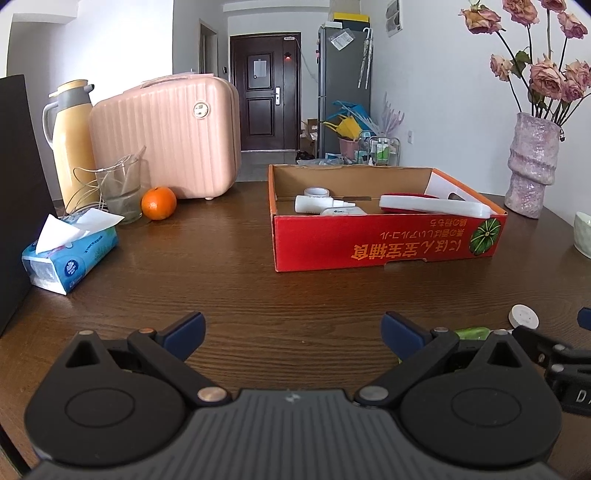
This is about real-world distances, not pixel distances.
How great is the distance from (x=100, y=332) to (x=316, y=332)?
8.54 inches

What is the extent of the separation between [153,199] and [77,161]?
0.864 feet

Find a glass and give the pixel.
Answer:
(120, 192)

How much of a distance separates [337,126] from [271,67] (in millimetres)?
2347

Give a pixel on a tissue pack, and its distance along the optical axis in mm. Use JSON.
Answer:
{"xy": [70, 259], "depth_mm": 265}

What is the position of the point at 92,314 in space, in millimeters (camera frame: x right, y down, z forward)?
(-224, 76, 241)

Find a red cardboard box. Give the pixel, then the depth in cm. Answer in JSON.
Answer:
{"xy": [384, 244], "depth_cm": 30.6}

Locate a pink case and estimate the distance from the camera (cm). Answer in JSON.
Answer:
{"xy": [166, 137], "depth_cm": 43.4}

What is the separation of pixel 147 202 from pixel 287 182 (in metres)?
0.251

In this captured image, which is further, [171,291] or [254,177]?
[254,177]

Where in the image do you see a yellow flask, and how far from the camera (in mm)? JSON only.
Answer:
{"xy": [72, 140], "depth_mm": 425}

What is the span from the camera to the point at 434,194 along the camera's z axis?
1.616 ft

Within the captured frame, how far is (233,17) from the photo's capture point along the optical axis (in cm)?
334.5

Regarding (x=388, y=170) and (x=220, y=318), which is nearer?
(x=220, y=318)

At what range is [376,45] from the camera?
216.8 cm

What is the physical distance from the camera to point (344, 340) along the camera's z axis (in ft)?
0.751

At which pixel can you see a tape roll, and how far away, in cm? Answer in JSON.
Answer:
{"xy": [317, 192], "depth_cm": 47.9}

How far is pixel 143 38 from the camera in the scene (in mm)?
1843

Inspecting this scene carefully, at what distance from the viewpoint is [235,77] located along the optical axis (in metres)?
3.971

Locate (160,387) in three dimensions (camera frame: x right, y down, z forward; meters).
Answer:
(-0.033, 0.035, 0.056)

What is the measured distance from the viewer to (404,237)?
302 mm

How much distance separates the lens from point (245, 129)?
14.609 feet

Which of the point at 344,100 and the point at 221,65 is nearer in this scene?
the point at 344,100
